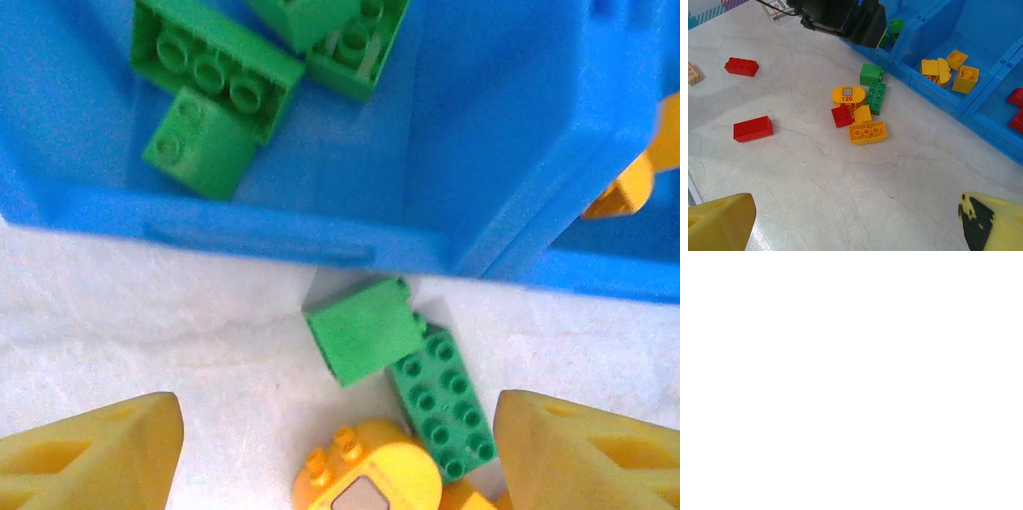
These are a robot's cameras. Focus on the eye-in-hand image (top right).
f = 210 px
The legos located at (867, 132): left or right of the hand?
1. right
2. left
1. right
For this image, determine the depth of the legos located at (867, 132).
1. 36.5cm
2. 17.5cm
1. 36.5cm
